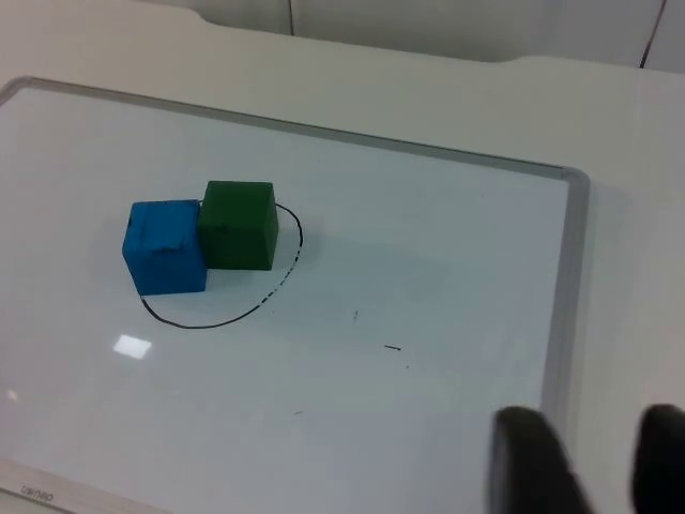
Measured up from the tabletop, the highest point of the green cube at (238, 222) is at 5.6 centimeters.
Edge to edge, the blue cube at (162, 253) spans 5.1 centimeters.
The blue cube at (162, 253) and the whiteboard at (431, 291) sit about 19.6 centimeters from each other.
